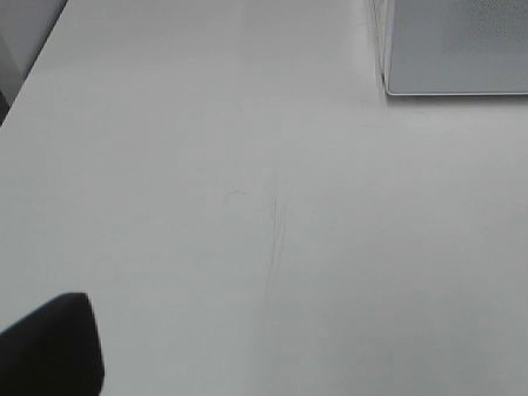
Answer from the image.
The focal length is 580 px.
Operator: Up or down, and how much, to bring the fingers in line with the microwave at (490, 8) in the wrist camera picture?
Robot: Up by 3.5 centimetres.
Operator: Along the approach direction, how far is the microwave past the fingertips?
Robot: About 37.7 centimetres.
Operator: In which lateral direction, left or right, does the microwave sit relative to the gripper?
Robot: Right.
